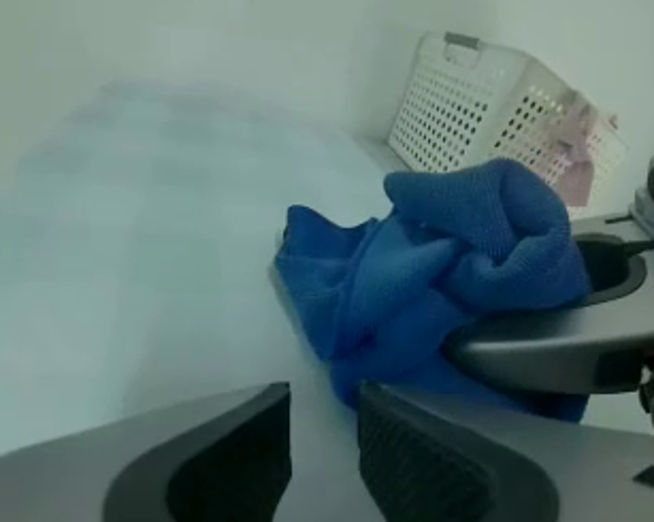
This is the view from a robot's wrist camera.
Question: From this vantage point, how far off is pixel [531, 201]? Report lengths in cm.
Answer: 9.6

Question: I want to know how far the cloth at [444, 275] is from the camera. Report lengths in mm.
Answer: 124

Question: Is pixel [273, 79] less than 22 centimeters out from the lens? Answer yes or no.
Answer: No

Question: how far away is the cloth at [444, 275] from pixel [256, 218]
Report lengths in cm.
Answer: 16.4

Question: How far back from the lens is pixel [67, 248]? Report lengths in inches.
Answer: 6.1

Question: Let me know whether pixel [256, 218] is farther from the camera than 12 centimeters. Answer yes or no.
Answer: Yes

